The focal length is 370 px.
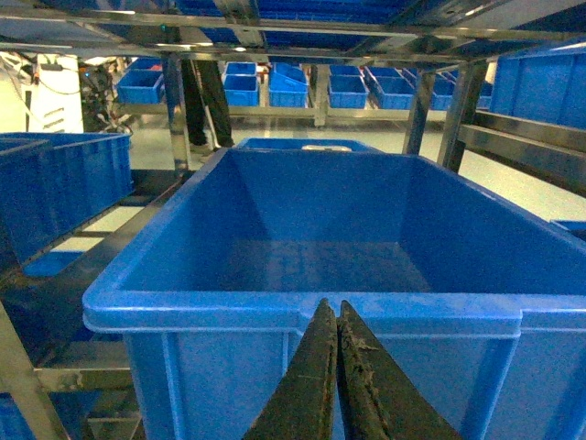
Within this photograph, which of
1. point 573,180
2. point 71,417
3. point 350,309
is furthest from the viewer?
point 573,180

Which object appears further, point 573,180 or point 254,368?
point 573,180

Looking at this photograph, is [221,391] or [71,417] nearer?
[221,391]

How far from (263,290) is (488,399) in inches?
13.95

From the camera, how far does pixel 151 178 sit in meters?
1.05

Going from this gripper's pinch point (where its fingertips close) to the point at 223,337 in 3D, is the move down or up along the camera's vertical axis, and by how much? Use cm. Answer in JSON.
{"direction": "down", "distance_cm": 3.9}

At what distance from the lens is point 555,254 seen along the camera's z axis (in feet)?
1.01

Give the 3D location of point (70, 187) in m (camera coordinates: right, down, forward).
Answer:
(-0.453, -0.079, 0.722)

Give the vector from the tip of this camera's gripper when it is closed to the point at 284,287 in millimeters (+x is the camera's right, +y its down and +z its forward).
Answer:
(-34, 66, 447)

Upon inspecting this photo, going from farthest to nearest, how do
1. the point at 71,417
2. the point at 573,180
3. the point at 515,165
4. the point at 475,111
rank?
the point at 475,111 > the point at 515,165 > the point at 573,180 > the point at 71,417

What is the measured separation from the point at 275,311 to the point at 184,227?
0.633ft

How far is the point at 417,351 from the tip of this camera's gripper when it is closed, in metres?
0.14

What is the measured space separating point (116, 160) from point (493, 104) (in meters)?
1.03

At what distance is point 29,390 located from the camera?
396 millimetres

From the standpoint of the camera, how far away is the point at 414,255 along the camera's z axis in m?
0.63

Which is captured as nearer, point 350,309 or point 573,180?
point 350,309

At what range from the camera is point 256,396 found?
9.03 inches

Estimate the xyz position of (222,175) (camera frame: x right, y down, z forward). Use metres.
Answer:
(-0.119, -0.079, 0.558)

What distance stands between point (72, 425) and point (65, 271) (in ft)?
0.63

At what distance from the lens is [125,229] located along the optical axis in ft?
2.12

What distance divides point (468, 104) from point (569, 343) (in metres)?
0.86

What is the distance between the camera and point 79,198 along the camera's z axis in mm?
759

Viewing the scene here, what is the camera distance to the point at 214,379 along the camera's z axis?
22.2 centimetres

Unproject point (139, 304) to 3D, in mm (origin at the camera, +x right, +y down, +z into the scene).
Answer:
(-85, 41, 194)

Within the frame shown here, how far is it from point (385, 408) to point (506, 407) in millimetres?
240

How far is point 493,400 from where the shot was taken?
228mm

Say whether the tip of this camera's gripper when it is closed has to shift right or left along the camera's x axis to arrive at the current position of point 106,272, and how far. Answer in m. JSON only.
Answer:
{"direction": "left", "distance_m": 0.129}
